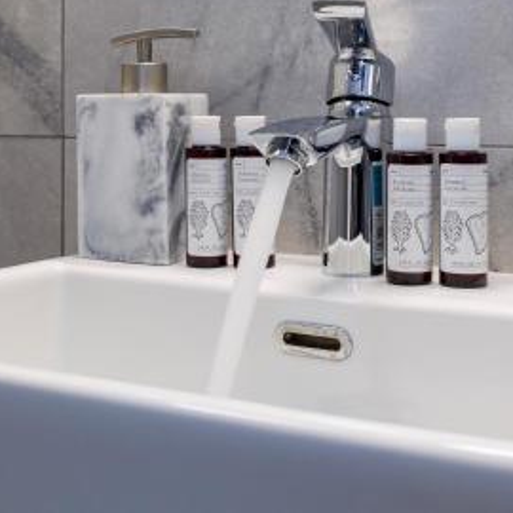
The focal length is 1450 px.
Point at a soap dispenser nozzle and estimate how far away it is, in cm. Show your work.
Pixel: (145, 59)
Edges: (126, 92), (168, 29)
Size in the image = √((168 - 126)² + (92 - 29)²) = 76 px
True size ≈ 4.9 cm
Distance from the camera = focal length × true size / size in the image = 1450 × 4.9 / 76 = 93.5 cm
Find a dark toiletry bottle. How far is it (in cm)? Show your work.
Pixel: (464, 206)
Edges: (462, 118), (464, 287)
Size in the image = √((464 - 462)² + (287 - 118)²) = 169 px
True size ≈ 9.9 cm
Distance from the camera = focal length × true size / size in the image = 1450 × 9.9 / 169 = 84.9 cm
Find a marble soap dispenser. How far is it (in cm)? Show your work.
Pixel: (135, 160)
Edges: (124, 261), (149, 31)
Size in the image = √((149 - 124)² + (261 - 31)²) = 231 px
True size ≈ 14.9 cm
Distance from the camera = focal length × true size / size in the image = 1450 × 14.9 / 231 = 93.5 cm
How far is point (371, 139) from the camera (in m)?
0.881
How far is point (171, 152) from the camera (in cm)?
92.8
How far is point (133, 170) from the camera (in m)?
0.931
